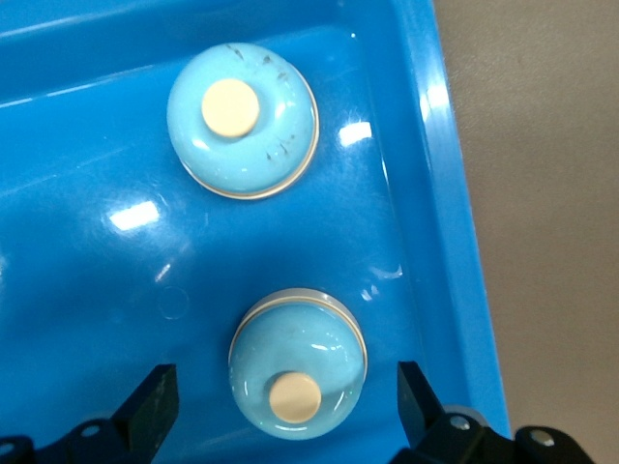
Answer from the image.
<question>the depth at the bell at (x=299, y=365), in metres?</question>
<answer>0.148 m.</answer>
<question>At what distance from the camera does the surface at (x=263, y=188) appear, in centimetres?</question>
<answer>15.2 cm.</answer>
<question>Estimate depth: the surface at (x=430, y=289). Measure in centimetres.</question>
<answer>16.3 cm.</answer>
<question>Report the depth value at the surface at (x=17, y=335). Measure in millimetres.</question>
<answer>183 mm.</answer>
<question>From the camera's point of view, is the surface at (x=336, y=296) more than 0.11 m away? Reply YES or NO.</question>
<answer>YES.</answer>
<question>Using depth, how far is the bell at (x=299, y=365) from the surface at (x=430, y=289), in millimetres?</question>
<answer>65 mm.</answer>
